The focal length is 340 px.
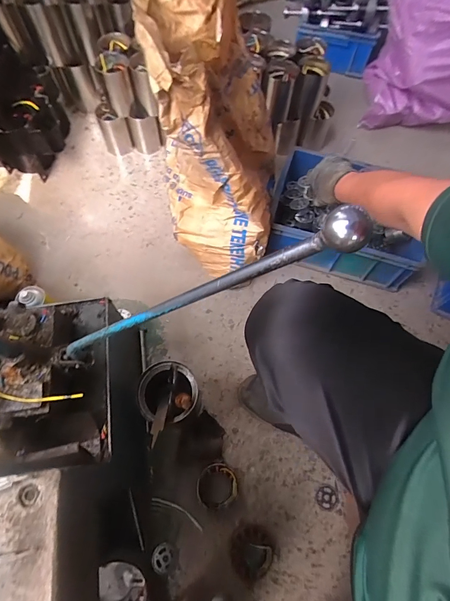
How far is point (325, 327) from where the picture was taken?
0.359 meters

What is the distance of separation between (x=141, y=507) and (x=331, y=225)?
720 mm

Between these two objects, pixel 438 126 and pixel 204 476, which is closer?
pixel 204 476

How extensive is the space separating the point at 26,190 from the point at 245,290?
0.748m

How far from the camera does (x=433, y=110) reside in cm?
105.2

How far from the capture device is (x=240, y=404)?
802 mm

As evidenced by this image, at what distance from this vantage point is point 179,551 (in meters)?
0.684

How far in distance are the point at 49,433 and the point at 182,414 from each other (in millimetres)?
224

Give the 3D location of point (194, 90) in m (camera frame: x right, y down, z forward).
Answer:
(-0.046, -0.325, 0.524)

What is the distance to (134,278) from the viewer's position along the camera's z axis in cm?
93.5

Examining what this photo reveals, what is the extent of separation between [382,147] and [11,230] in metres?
1.205

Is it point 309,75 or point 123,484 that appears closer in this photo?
point 123,484

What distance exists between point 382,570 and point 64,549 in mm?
532

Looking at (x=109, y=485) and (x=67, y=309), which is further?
(x=109, y=485)

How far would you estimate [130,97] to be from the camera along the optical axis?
3.333 ft

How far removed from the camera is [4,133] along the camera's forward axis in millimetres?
940

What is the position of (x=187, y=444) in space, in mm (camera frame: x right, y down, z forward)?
(-86, 325, 767)

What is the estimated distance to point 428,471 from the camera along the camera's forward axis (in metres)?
0.310

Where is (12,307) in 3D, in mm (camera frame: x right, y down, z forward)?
(-322, 10, 514)

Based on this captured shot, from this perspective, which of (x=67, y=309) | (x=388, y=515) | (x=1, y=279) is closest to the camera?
(x=388, y=515)

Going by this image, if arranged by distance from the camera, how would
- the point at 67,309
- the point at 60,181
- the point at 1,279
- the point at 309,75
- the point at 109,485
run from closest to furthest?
the point at 67,309
the point at 109,485
the point at 1,279
the point at 309,75
the point at 60,181

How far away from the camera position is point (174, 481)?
73.5cm

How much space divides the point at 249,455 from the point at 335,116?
102.0 centimetres
